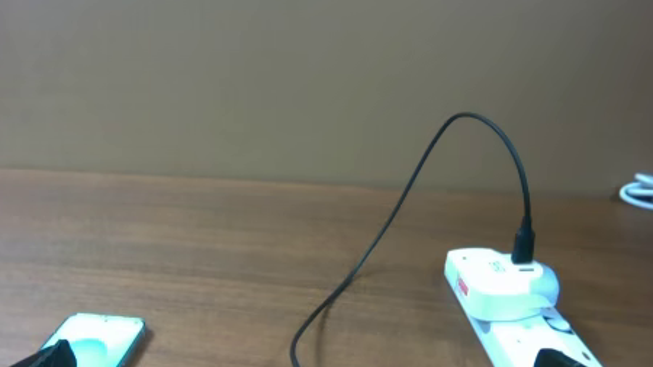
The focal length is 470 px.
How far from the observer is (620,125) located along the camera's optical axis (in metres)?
0.58

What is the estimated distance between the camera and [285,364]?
0.34 metres

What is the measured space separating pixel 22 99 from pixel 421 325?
61.2 cm

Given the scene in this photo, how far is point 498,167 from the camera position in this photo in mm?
621

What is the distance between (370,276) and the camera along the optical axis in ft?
1.47

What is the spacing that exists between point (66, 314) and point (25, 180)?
1.140 ft

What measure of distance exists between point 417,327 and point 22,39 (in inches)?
23.90

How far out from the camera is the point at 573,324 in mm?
391

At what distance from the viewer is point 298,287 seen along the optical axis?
428 millimetres

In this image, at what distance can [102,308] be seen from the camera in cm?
39.4

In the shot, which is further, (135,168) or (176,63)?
(135,168)

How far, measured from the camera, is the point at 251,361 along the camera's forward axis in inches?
13.49

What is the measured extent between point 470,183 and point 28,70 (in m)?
0.62

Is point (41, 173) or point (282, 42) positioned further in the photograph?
point (41, 173)

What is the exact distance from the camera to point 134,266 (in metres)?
0.45

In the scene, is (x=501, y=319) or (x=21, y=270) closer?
(x=501, y=319)

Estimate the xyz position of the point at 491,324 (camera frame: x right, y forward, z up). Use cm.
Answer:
(12.1, 35.0, -10.4)

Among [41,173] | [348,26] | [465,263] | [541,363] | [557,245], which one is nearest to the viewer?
[541,363]

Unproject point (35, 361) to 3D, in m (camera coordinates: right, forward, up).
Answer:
(-0.051, 0.078, -0.031)

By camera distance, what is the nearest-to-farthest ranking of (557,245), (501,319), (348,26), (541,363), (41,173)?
(541,363), (501,319), (557,245), (348,26), (41,173)

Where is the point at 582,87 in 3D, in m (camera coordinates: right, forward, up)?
(0.301, 0.571, 0.112)

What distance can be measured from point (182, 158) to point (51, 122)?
195 millimetres

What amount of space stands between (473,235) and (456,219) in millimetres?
37
